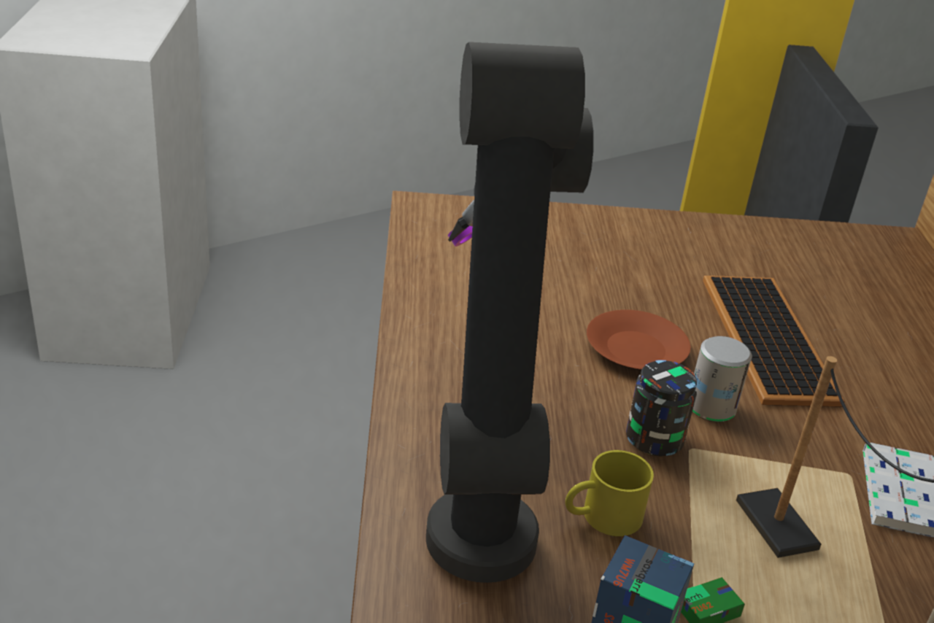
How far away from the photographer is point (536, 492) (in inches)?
50.18

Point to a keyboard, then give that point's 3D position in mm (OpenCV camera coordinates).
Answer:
[770,340], at (499, 47, 1786)

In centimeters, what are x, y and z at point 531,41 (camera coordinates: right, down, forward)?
(23.9, -99.8, 401.8)

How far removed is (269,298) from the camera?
3465 mm

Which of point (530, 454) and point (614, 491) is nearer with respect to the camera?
point (530, 454)

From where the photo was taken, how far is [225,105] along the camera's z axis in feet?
11.325

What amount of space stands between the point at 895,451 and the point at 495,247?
2.505ft

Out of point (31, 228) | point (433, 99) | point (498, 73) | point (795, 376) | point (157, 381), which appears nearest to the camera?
point (498, 73)

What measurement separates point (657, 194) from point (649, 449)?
9.577 ft

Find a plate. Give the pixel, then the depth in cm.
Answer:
[637, 338], 178.1 cm

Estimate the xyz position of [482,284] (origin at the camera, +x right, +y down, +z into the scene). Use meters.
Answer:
(0.017, -0.029, 1.185)

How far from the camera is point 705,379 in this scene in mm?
1586

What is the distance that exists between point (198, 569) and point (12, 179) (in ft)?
3.652

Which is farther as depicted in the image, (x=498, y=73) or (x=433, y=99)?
(x=433, y=99)

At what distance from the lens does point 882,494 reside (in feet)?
4.878

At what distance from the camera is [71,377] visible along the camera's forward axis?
304.7 centimetres

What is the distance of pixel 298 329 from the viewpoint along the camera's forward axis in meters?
3.337

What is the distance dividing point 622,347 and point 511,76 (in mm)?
753

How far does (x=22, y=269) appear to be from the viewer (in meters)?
3.349
